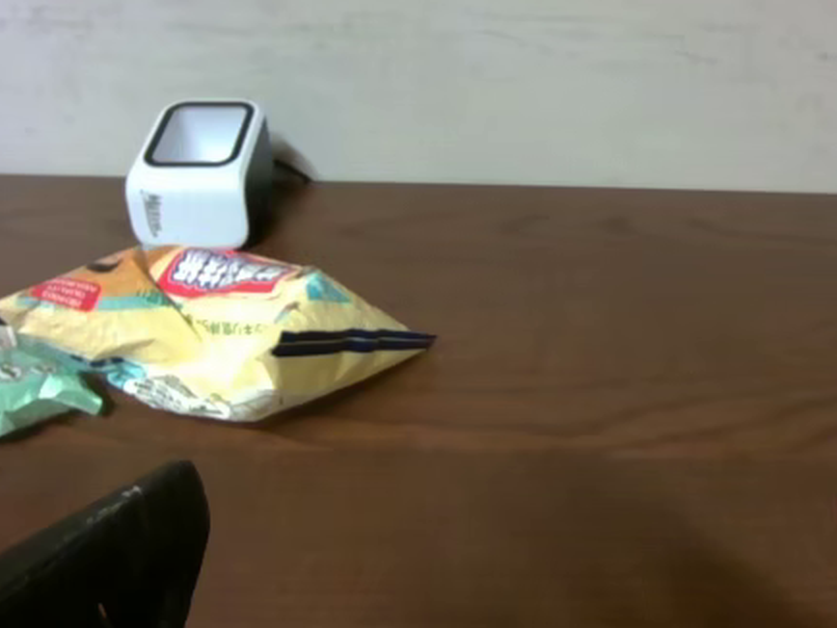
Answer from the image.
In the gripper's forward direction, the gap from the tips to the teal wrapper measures 19cm.
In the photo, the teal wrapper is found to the left of the gripper.
